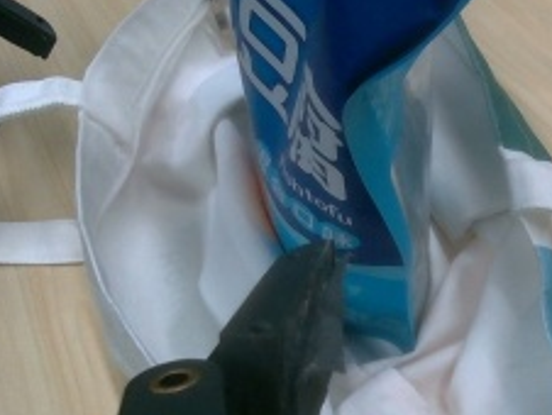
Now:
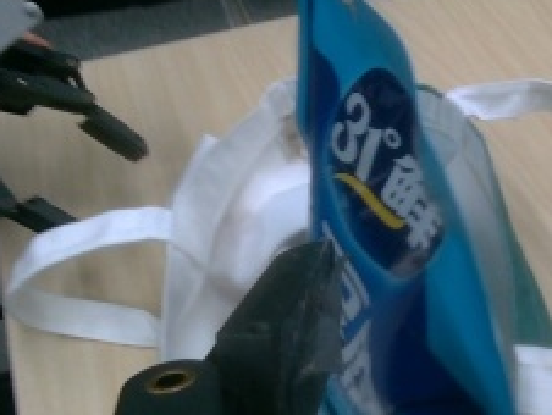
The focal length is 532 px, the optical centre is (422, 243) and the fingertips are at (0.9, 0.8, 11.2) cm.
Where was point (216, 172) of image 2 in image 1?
[134, 49]
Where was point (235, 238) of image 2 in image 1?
[169, 130]
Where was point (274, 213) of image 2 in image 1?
[207, 91]
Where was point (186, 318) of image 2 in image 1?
[114, 207]
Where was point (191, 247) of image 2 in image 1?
[112, 122]
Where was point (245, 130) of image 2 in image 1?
[162, 4]
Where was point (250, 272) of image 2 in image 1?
[188, 157]
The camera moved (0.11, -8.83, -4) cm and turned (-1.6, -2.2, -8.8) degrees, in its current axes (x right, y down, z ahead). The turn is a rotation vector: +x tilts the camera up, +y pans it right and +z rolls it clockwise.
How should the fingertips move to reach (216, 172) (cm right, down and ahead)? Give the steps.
Match in image 1: (134, 49)
Lens distortion: small
Without the rotation = (134, 49) rotated by (1.6, 2.2, 8.8) degrees = (190, -4)
Shift in y = -4 - 172 = -176 px
Pixels from centre = -4 - 243 = -247 px
Depth = (focal length × move down - pixels from centre × move ahead) / shift = (532 × (-8.83) - (-247) × (-4)) / (-176) = (-4697.56 - 988) / (-176) = -5685.56 / (-176) = 32.3 cm
Right of the camera = (x - centre x) × depth / focal length = (216 - 422) × 32.3 / 532 = -12.5 cm
Down from the camera = (y - centre y) × depth / focal length = (172 - 243) × 32.3 / 532 = -4.3 cm
From the fingertips = (right, down, depth) - fingertips = (-12.5, -4.3, 32.3) - (0.9, 0.8, 11.2) = (-13.4, -5.1, 21.1) cm
Between the fingers? no
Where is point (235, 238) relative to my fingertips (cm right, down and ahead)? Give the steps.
Match in image 1: (169, 130)
Lens distortion: small
Without the rotation = (169, 130) rotated by (1.6, 2.2, 8.8) degrees = (213, 81)
Shift in y = 81 - 238 = -157 px
Pixels from centre = 81 - 243 = -162 px
Depth = (focal length × move down - pixels from centre × move ahead) / shift = (532 × (-8.83) - (-162) × (-4)) / (-157) = (-4697.56 - 648) / (-157) = -5345.56 / (-157) = 34.0 cm
Right of the camera = (x - centre x) × depth / focal length = (235 - 422) × 34.0 / 532 = -12.0 cm
Down from the camera = (y - centre y) × depth / focal length = (238 - 243) × 34.0 / 532 = -0.3 cm
From the fingertips = (right, down, depth) - fingertips = (-12.0, -0.3, 34.0) - (0.9, 0.8, 11.2) = (-12.9, -1.1, 22.8) cm
Between the fingers? no
